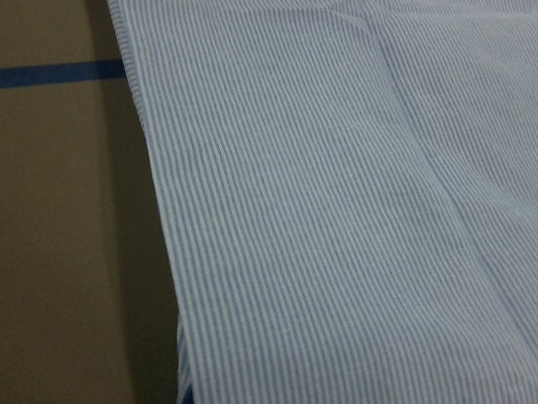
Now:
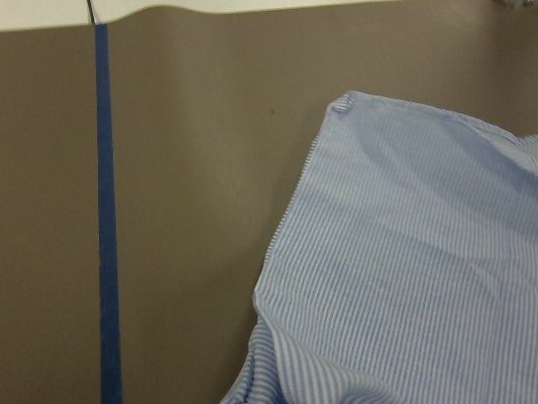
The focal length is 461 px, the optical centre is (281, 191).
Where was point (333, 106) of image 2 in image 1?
out of view
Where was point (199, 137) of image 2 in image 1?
out of view
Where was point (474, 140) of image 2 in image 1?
out of view
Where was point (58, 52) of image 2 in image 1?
out of view
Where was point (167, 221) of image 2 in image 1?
out of view
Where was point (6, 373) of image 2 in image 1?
out of view
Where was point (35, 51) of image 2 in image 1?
out of view
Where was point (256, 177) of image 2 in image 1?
out of view
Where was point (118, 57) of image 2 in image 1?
out of view
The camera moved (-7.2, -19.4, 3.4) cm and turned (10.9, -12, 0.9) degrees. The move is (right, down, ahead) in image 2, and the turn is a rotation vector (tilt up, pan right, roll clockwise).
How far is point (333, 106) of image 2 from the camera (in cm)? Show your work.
Match in image 1: out of view, so can't triangulate
Depth by eye ≈ 34.6 cm
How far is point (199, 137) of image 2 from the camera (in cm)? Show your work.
Match in image 1: out of view, so can't triangulate
Depth by eye ≈ 32.3 cm
